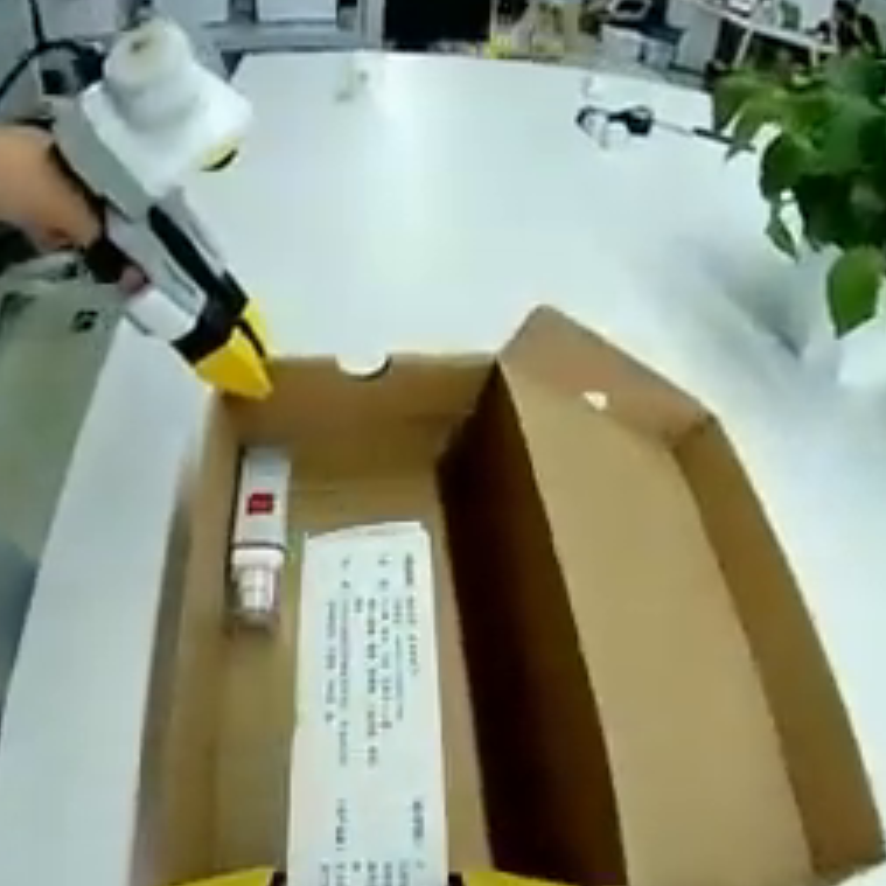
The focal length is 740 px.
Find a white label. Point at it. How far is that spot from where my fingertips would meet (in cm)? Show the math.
Where the fingertips would meet: pixel (428, 852), depth ≈ 12.8 cm
White label: pixel (369, 828), depth ≈ 11.8 cm
Forward = object depth - fingertip depth = 11.8 - 12.8 = -1.0 cm
Right of the fingertips ≈ -1.1 cm
Down from the fingertips ≈ -0.9 cm
Straight-line distance = √(forward² + right² + down²) = √((-1.0)² + (-1.1)² + (-0.9)²) = 1.7 cm
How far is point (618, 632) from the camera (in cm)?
30.0
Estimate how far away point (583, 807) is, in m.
0.258
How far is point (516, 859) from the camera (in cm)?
30.0
